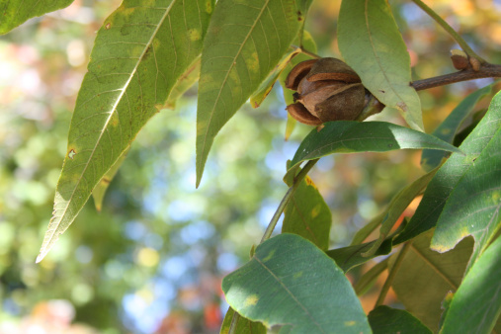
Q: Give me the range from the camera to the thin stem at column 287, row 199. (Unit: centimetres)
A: Its depth is about 35.0 cm.
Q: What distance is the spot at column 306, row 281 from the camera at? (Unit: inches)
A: Approximately 11.3 in.
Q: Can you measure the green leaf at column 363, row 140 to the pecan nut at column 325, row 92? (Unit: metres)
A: It's about 0.044 m.
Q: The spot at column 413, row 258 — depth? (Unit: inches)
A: The camera is 16.2 in from the spot at column 413, row 258.
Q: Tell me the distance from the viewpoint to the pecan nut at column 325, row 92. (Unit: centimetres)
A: It's about 35.5 cm away.
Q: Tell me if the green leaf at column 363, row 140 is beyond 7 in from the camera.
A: yep
